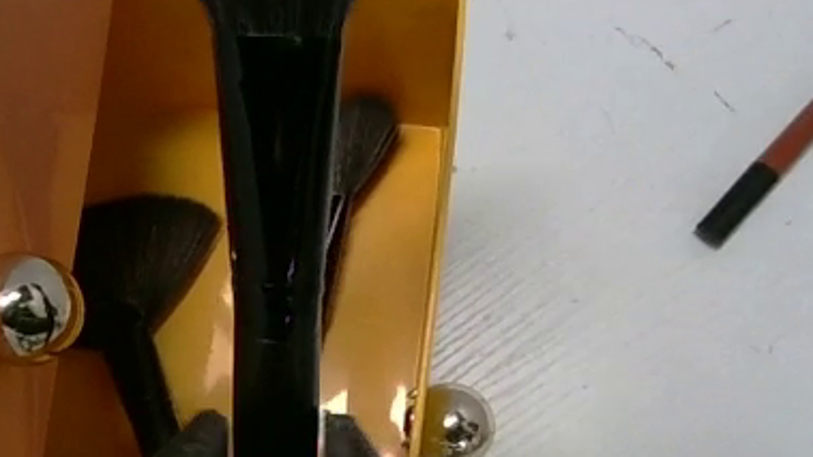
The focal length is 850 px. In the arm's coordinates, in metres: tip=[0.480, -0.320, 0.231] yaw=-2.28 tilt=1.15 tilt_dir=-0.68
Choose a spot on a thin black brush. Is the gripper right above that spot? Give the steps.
Thin black brush: at (370, 129)
Going straight down, the gripper lands at: (273, 431)
Error right in the picture: about 0.018 m
Error up in the picture: about 0.109 m
Picture right, in the arm's axes = (cos(yaw), sin(yaw)) = (cos(-2.28), sin(-2.28)) = (-0.651, -0.759)
Picture up, in the arm's axes = (-sin(yaw), cos(yaw)) = (0.759, -0.651)
Move = error right * picture right + error up * picture up = 0.018 * (-0.651, -0.759) + 0.109 * (0.759, -0.651) = (0.071, -0.085) m
Target = tip + move = (0.480, -0.320) + (0.071, -0.085) = (0.551, -0.405) m
Distance to move = sqrt(0.071^2 + (-0.085)^2) = 0.111 m
Lined up (within 0.02 m)? 0.111 >= 0.02, so no
